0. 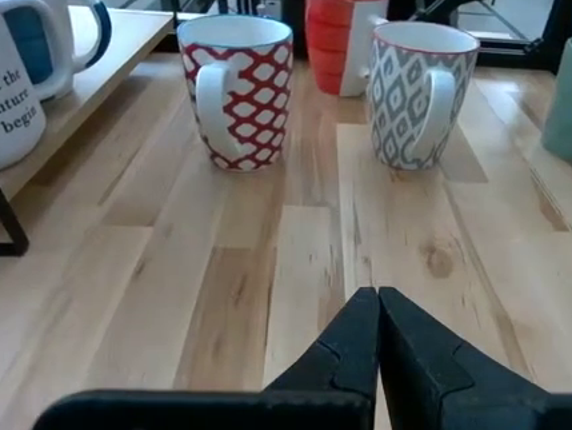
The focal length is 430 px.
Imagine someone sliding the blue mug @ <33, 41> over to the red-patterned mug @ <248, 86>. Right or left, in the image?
Right
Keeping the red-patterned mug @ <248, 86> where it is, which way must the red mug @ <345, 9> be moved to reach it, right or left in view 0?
Left
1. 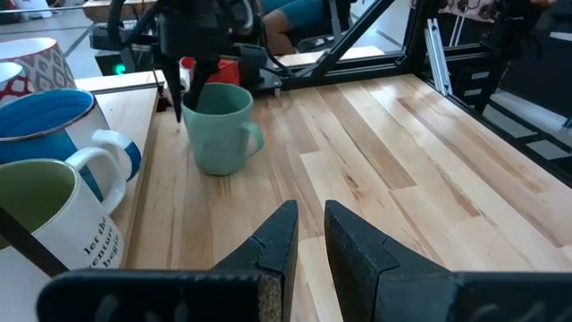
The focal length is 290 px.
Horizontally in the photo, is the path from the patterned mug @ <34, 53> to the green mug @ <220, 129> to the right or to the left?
Right
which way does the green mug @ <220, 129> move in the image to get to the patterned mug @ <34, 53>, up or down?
Up
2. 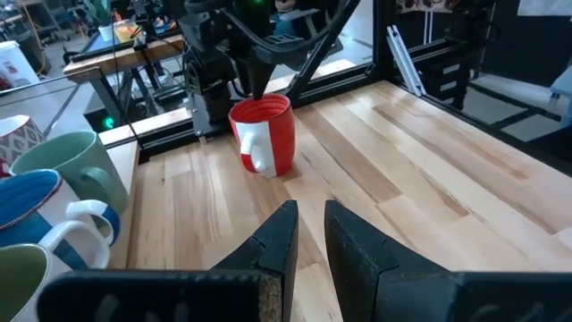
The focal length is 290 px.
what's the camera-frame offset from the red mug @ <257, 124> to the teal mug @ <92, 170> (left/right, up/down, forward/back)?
Left by 0.169 metres / down by 0.057 metres / back by 0.067 metres
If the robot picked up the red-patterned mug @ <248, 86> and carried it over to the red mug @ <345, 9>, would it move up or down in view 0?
Up
